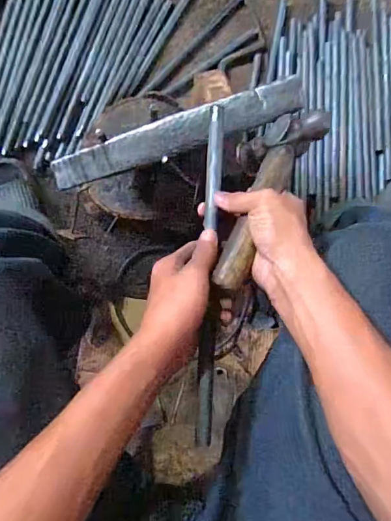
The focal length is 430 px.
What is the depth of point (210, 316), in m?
0.419
